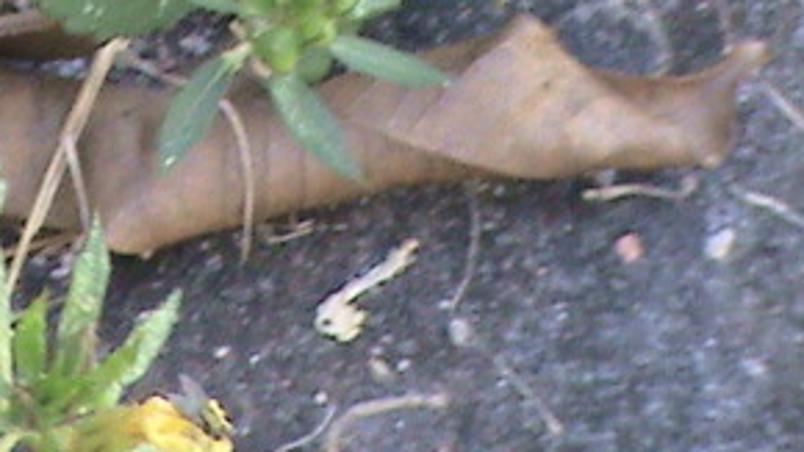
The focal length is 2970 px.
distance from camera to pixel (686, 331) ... 48.3 cm
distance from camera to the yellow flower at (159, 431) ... 38.8 cm
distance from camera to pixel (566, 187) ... 49.1 cm
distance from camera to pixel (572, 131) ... 47.8 cm
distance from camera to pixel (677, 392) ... 48.1 cm
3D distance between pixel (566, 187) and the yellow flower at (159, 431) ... 13.0 cm
